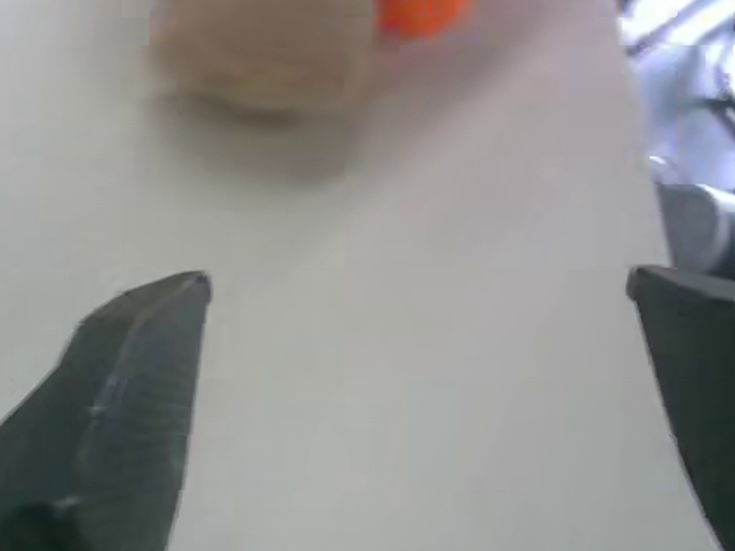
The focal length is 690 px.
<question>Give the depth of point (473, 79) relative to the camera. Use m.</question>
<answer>0.275 m</answer>
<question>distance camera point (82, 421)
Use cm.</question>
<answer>6.2 cm</answer>
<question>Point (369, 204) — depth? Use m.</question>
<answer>0.223 m</answer>
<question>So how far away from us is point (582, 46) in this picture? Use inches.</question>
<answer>12.3 in</answer>
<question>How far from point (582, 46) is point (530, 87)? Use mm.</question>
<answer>49 mm</answer>
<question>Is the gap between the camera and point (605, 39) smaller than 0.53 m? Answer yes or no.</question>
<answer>yes</answer>
